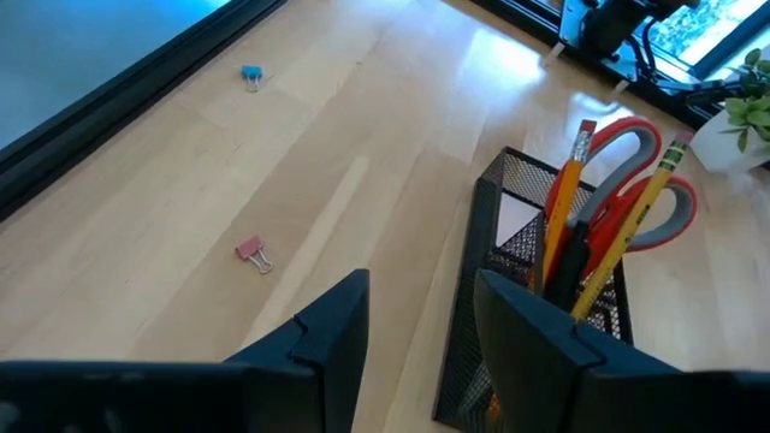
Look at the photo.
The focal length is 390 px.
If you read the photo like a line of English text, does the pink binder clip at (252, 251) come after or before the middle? Before.
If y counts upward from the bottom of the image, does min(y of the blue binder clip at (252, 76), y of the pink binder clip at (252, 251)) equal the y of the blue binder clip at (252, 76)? No.
